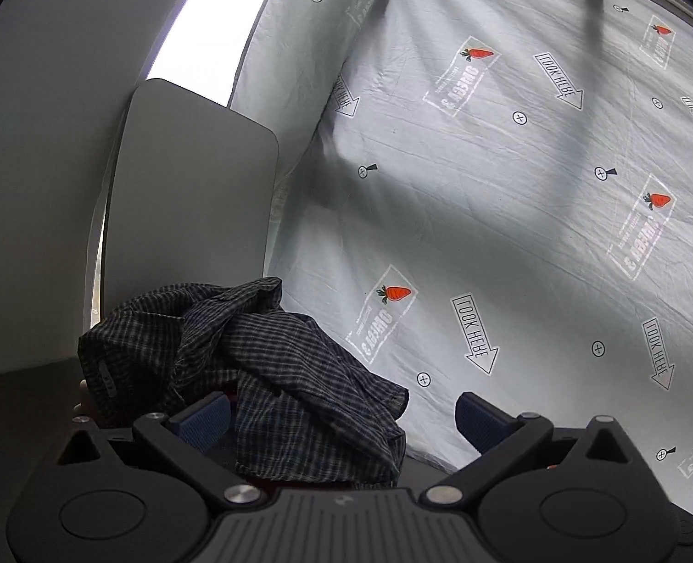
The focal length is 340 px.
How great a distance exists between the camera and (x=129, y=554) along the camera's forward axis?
34 millimetres

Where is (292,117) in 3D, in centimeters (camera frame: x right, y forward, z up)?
(-12.2, 72.5, 38.3)

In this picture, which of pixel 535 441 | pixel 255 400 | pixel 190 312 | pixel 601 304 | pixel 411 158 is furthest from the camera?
pixel 411 158

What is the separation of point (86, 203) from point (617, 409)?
97.2 cm

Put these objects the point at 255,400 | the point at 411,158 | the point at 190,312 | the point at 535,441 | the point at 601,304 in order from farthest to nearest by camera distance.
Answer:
the point at 411,158 → the point at 601,304 → the point at 190,312 → the point at 255,400 → the point at 535,441

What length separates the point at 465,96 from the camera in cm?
61.6

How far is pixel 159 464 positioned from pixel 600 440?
0.416 feet

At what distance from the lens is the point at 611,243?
50.2cm

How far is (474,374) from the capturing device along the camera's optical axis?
2.011 ft

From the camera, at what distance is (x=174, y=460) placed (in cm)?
6.7

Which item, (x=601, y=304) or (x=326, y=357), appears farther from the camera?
(x=601, y=304)

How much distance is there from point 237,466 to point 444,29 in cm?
92.5

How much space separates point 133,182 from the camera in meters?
0.425

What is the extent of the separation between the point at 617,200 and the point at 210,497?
73.3 cm

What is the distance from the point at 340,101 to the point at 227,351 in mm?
644

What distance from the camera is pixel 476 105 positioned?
60.6 centimetres

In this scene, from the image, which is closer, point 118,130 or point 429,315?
point 118,130

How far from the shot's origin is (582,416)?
505 millimetres

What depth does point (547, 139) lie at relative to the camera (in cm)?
54.9

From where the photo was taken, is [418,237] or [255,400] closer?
[255,400]

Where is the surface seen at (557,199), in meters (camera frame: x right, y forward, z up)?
(0.395, 0.545, 0.162)

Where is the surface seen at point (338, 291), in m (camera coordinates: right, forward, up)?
(-0.019, 0.752, -0.021)

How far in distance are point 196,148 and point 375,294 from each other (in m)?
0.453
